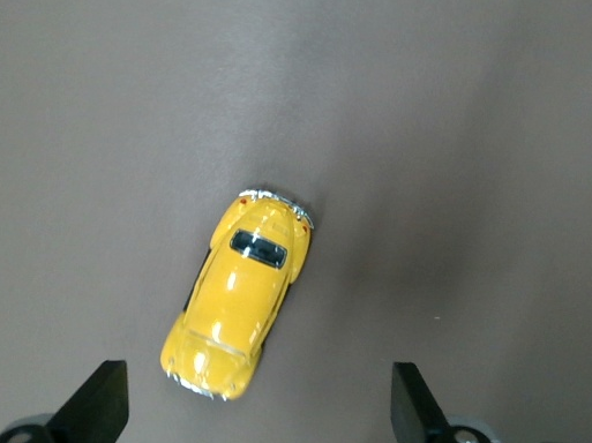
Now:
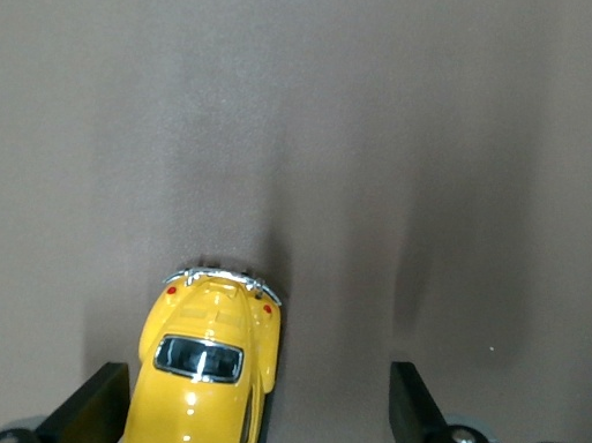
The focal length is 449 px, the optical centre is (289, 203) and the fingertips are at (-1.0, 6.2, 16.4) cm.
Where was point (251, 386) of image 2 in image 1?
[286, 275]
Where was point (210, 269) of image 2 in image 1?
[270, 193]
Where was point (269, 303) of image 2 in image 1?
[306, 225]
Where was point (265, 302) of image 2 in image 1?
[304, 224]
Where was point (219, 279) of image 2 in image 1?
[276, 202]
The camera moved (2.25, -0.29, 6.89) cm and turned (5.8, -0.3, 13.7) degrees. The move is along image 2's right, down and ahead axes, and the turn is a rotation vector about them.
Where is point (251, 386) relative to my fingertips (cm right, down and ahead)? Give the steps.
In image 1: (286, 275)
Lens distortion: small
Without the rotation = (286, 275) rotated by (-5.8, 0.3, -13.7) degrees = (311, 320)
Parallax in y = 320 - 386 = -66 px
Pixels from centre = 320 - 203 = 117 px
Depth = (focal length · move down - pixels from centre · move ahead) / parallax = (449 · (-0.29) - 117 · 6.89) / (-66) = (-130.21 - 806.13) / (-66) = -936.34 / (-66) = 14.2 cm
Right of the camera = (x - centre x) · depth / focal length = (251 - 289) · 14.2 / 449 = -1.2 cm
Down from the camera = (y - centre y) · depth / focal length = (386 - 203) · 14.2 / 449 = 5.8 cm
From the fingertips = (right, down, depth) - fingertips = (-1.2, 5.8, 14.2) - (-1.0, 6.2, 16.4) = (-0.2, -0.4, -2.2) cm
Between the fingers? yes
